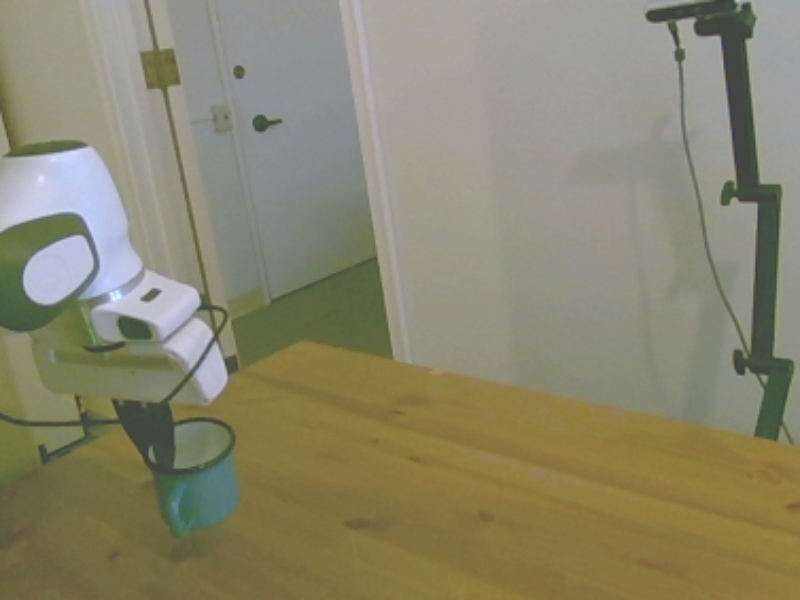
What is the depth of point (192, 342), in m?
0.752
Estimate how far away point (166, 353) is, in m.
0.753
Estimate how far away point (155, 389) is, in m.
0.782
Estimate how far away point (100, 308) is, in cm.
73.5
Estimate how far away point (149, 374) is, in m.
0.776
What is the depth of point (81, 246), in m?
0.681
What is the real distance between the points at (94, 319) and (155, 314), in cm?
5.4
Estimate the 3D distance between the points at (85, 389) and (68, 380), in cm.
2.0
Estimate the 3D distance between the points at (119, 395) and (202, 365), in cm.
10.9
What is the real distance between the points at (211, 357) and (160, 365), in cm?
4.7
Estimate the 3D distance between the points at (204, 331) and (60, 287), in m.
0.143
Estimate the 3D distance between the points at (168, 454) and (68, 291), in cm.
24.9
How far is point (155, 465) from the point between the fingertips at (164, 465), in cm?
1.2
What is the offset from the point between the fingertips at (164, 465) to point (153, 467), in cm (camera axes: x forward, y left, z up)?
-1.0, 0.8, 0.0
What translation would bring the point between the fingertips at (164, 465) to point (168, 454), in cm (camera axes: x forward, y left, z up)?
-1.1, -0.8, 1.4
